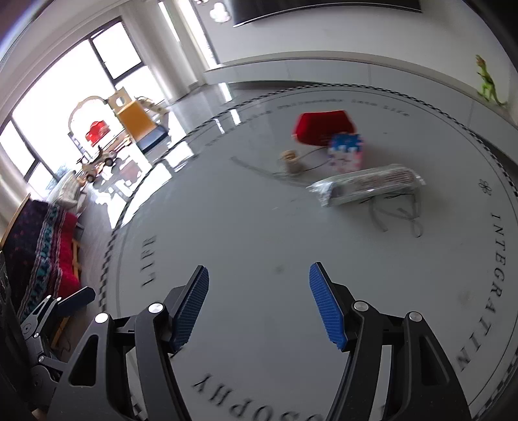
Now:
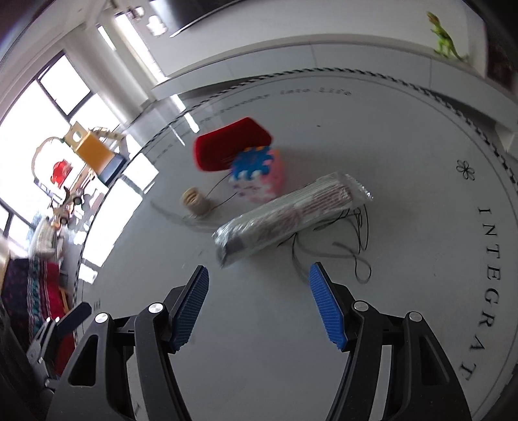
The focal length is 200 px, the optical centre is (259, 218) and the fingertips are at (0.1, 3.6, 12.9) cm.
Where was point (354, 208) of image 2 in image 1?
[413, 188]
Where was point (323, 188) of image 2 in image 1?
[396, 169]
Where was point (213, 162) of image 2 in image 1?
[311, 136]
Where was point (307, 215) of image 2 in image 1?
[386, 182]
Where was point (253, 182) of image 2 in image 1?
[347, 155]
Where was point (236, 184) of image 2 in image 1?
[333, 154]
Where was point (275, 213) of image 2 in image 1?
[366, 176]
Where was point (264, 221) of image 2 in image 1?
[359, 179]
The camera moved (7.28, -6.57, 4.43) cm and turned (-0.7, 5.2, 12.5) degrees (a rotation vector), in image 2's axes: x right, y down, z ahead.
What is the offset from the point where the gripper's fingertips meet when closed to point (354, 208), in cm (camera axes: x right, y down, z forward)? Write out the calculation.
Same point in image 1: (413, 188)
Lens distortion: too large to triangulate
Depth ≈ 15.4 cm
Right of the camera ≈ 8.0 cm
Down from the camera ≈ -0.9 cm
Offset = (right, down, depth) - fingertips = (8.0, -0.9, 15.4) - (0.1, 3.6, 12.9) = (7.9, -4.5, 2.5) cm
If I closed now, would that point be between the fingertips? no
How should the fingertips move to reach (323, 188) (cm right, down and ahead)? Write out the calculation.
Same point in image 1: (396, 169)
Lens distortion: too large to triangulate
Depth ≈ 15.1 cm
Right of the camera ≈ 5.1 cm
Down from the camera ≈ -2.4 cm
Offset = (right, down, depth) - fingertips = (5.1, -2.4, 15.1) - (0.1, 3.6, 12.9) = (5.0, -6.0, 2.2) cm
If I closed now, would that point be between the fingertips? no
